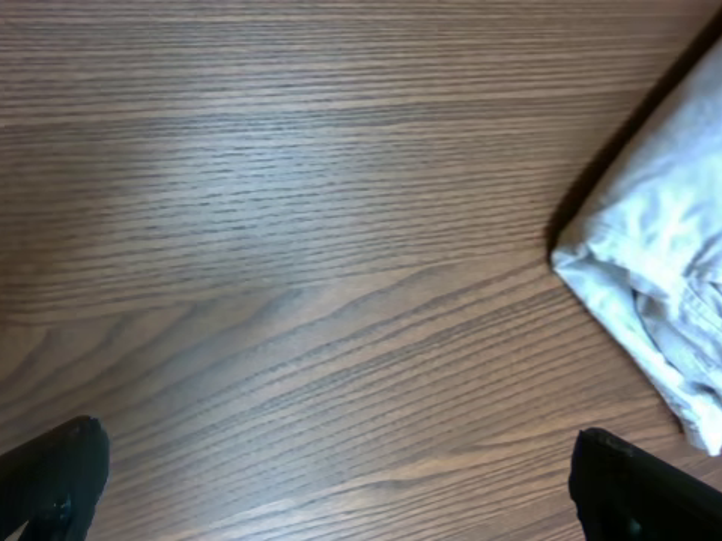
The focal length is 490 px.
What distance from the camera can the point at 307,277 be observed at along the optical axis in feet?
0.856

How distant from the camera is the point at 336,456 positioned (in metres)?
0.281

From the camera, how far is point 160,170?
227 millimetres

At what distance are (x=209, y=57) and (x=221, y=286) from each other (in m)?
0.110

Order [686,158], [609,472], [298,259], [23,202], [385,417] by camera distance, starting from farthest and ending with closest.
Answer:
[686,158] > [385,417] > [298,259] > [23,202] > [609,472]

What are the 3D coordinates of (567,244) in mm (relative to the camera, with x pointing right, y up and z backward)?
(131, 17, -315)

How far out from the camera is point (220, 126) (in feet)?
0.771

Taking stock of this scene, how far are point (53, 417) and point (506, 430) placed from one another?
264 millimetres

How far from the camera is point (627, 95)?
327 mm

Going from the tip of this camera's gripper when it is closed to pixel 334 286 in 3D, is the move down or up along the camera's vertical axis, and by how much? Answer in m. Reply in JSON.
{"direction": "up", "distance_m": 0.025}

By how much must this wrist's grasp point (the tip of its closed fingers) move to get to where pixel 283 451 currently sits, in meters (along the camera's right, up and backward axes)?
(-0.039, -0.066, -0.173)

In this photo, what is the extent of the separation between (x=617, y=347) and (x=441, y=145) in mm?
201

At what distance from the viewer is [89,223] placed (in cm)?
21.9

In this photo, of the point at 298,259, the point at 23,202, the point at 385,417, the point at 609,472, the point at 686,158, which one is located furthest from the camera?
the point at 686,158

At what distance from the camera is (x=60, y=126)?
21.0 centimetres

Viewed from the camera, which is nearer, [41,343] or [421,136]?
[41,343]

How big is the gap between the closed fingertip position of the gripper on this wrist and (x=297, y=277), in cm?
16.9

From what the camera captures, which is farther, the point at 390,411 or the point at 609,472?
the point at 390,411

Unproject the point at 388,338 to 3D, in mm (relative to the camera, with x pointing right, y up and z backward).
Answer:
(16, -40, -284)

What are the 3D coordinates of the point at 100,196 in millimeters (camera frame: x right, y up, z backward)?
(-120, 34, -219)

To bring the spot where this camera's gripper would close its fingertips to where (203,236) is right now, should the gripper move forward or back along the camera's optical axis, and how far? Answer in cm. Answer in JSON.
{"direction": "forward", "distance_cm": 14.4}

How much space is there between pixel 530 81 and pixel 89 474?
0.300 metres

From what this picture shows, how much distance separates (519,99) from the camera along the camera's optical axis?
296mm

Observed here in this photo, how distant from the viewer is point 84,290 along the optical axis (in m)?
0.222

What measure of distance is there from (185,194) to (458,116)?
0.157 m

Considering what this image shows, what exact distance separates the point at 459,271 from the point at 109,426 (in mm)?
207

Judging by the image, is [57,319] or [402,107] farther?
[402,107]
